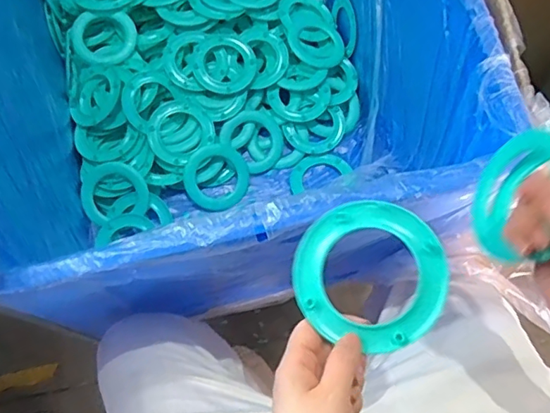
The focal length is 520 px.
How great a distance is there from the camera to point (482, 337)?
0.541 metres

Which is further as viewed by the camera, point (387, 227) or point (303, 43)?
point (303, 43)

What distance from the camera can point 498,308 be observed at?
59.1 cm

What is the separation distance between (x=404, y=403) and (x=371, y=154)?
441 mm

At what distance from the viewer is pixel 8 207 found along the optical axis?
0.541m

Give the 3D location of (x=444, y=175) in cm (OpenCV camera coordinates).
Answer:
(15.3, -2.8, 47.3)

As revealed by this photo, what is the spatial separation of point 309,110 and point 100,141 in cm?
35.0

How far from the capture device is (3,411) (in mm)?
1021

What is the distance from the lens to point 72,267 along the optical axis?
44.2 centimetres

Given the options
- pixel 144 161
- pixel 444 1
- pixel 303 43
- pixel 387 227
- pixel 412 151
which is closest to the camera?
pixel 387 227

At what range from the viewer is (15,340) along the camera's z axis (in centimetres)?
108.3

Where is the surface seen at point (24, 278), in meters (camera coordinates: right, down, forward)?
(-0.211, 0.061, 0.439)

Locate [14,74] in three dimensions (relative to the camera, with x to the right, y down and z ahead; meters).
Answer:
(-0.326, -0.165, 0.655)

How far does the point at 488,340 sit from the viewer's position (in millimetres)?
536

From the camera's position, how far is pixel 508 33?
0.620 metres

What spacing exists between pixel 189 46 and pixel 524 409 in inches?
28.95

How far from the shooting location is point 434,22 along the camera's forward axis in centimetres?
63.1

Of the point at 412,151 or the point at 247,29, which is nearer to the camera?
the point at 412,151

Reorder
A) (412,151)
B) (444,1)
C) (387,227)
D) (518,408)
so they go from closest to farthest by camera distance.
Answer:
(387,227), (518,408), (444,1), (412,151)

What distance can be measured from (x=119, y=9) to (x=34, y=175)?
0.384 meters

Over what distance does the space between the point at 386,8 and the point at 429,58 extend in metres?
0.135

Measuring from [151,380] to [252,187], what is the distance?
0.394 m
